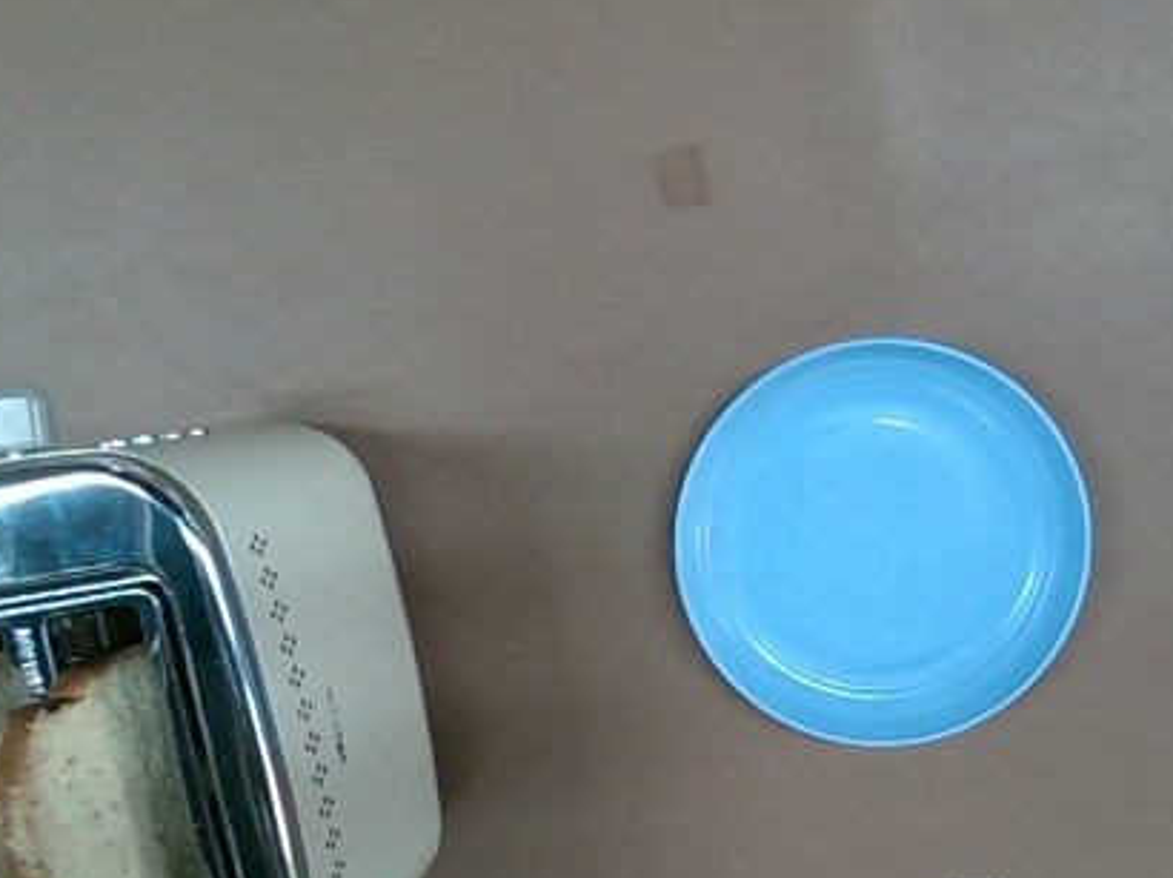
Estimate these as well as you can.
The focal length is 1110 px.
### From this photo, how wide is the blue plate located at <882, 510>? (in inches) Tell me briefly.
7.8 inches or so.

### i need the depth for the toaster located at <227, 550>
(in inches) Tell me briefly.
Its depth is about 15.5 inches.

